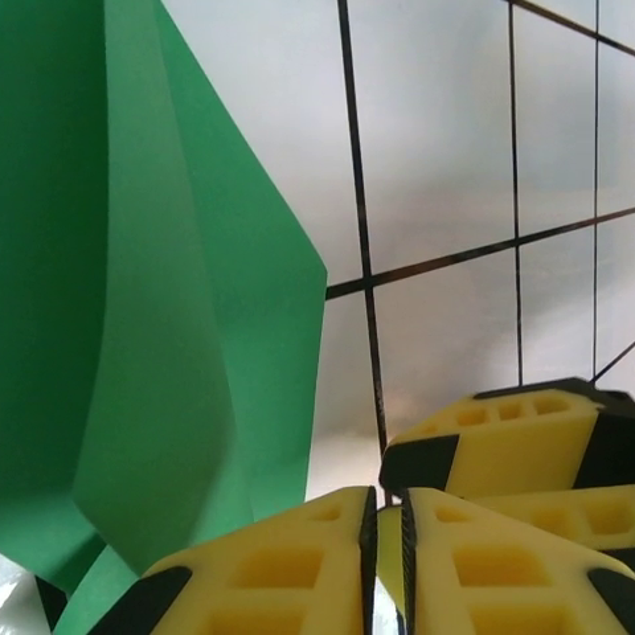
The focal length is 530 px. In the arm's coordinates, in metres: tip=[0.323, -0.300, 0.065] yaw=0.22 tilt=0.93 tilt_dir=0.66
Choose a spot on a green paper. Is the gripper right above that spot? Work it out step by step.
Green paper: at (33, 60)
Spot straight below the gripper: (223, 446)
Gap right in the image ≈ -0.035 m
Gap up in the image ≈ 0.081 m
Image right, in the arm's axes = (cos(yaw), sin(yaw)) = (cos(0.22), sin(0.22)) = (0.976, 0.218)
Image up, in the arm's axes = (-sin(yaw), cos(yaw)) = (-0.218, 0.976)
Move = gap right × image right + gap up × image up = -0.035 × (0.976, 0.218) + 0.081 × (-0.218, 0.976) = (-0.052, 0.071) m
New position = tip + move = (0.323, -0.300) + (-0.052, 0.071) = (0.271, -0.229) m
Length of the move = √((-0.052)² + 0.071²) = 0.088 m
Lined up (within 0.02 m)? 0.088 ≥ 0.02, so no
